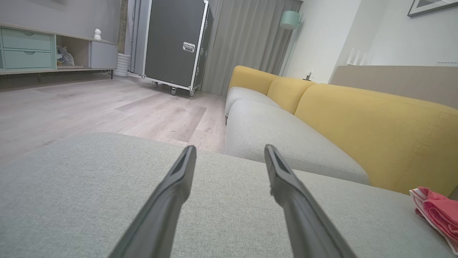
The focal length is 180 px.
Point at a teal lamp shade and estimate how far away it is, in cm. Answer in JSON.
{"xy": [290, 19], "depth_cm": 275.6}
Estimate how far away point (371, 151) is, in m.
0.770
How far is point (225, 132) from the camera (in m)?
1.699
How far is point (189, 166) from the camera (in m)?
0.089
